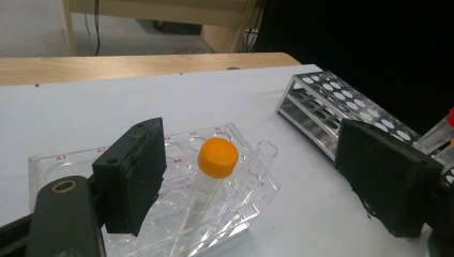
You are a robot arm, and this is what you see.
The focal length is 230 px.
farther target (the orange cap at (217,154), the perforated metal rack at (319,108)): the perforated metal rack
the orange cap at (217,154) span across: 2 centimetres
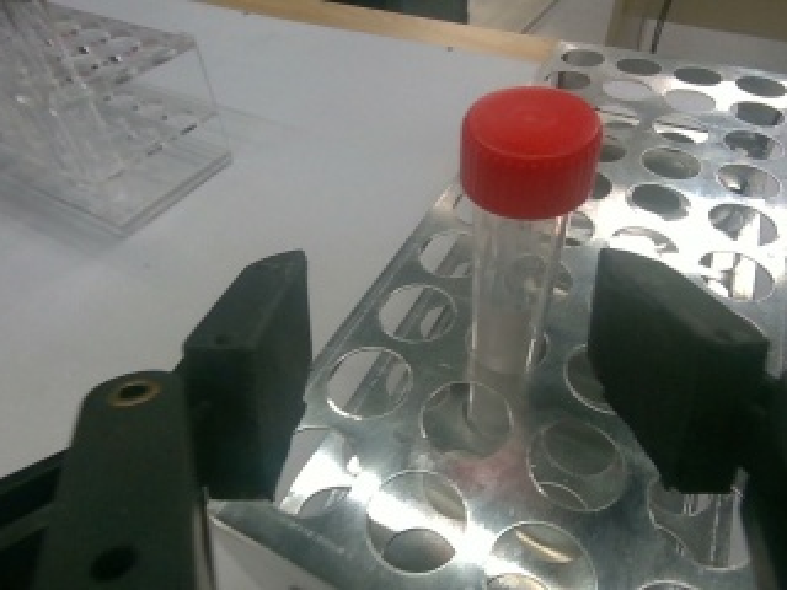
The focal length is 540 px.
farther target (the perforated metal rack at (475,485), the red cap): the perforated metal rack
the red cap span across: 2 centimetres
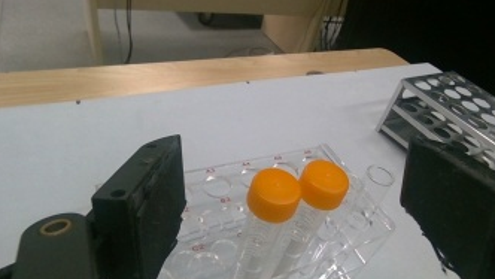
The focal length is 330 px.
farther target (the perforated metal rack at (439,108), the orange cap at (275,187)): the perforated metal rack
